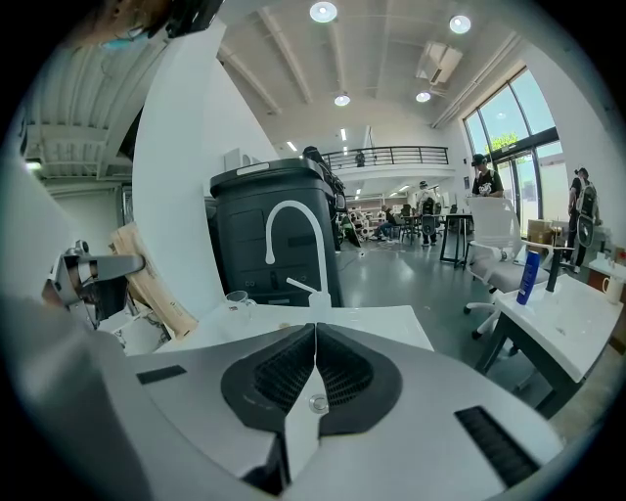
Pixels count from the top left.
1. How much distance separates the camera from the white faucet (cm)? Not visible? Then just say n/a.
about 37 centimeters
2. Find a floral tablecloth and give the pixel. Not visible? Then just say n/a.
n/a
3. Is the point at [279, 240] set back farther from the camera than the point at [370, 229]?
no
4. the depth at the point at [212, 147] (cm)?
about 135 centimeters
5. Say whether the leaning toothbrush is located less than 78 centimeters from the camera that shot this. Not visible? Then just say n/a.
n/a
